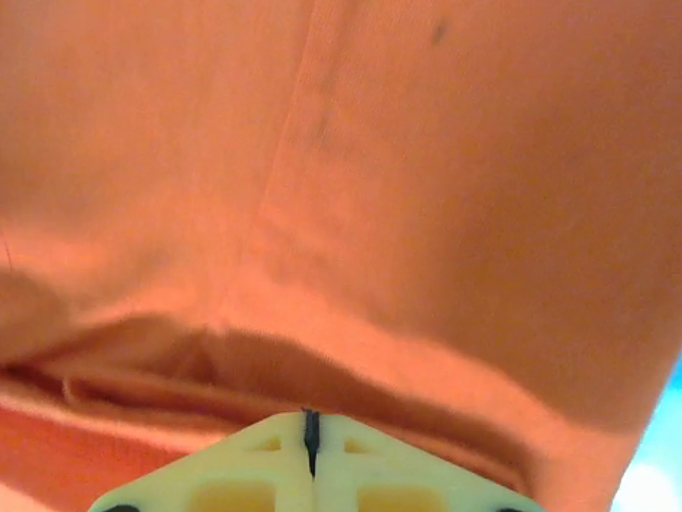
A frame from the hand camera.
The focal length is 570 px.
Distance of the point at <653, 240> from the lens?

4 in

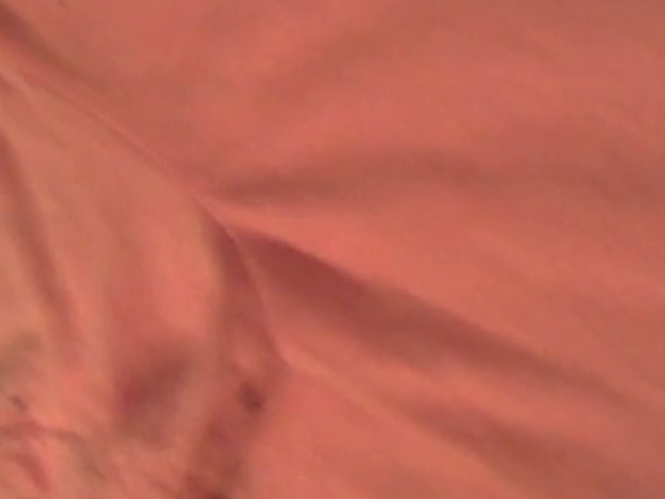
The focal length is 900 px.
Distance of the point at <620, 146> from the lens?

6 in

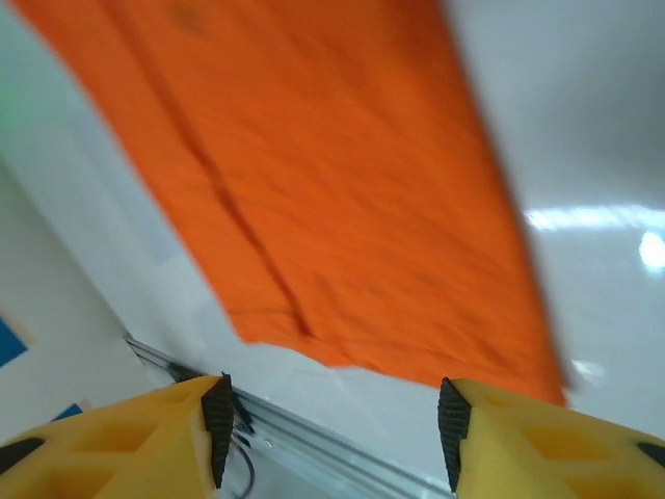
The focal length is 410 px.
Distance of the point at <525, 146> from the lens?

4 in

